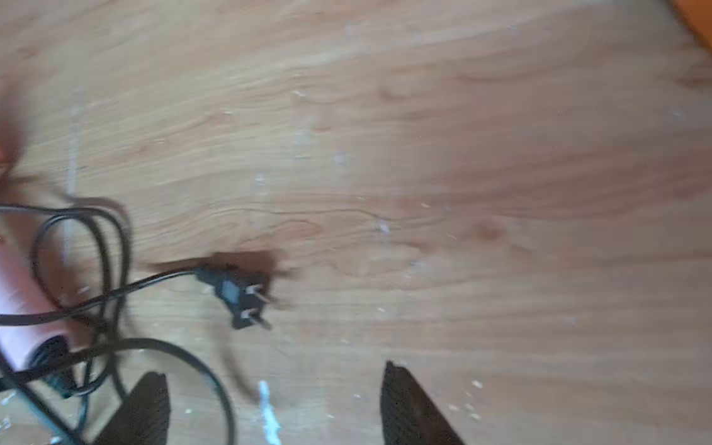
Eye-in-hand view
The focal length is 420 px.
- Is the surface at x=233, y=115 farther from the camera than the surface at x=560, y=264, or is it the other way around?
- The surface at x=233, y=115 lies farther out.
- Work out how far the surface at x=556, y=115 is from the camera's viewpoint. Report lengths in millimeters.
- Its depth is about 205 mm.
- Which of the surface at x=85, y=1 or the surface at x=663, y=376 is the shorter distance from the camera?
- The surface at x=663, y=376 is closer.
- Tell me the distance between the camera and the surface at x=151, y=98. Report lengths in millimeters.
- Close to 287 mm.
- Looking at this photo, what's the depth of the surface at x=352, y=150 in millimeters?
- I'd estimate 232 mm.
- What's the as-the-crow-flies distance from the surface at x=556, y=115 to the surface at x=560, y=264 in millimeters?
- My estimate is 61 mm.
